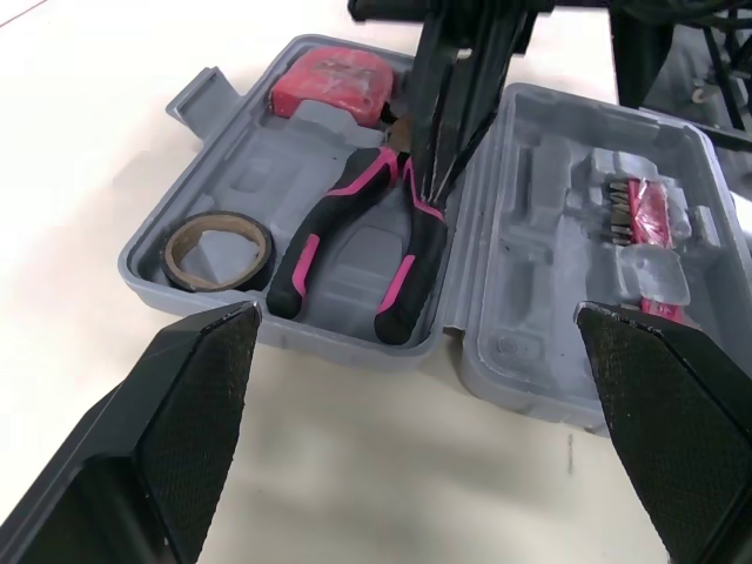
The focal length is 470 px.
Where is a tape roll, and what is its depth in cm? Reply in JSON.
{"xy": [183, 237], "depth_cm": 18.3}
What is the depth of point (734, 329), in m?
0.189
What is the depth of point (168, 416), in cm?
6.2
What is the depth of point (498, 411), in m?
0.176
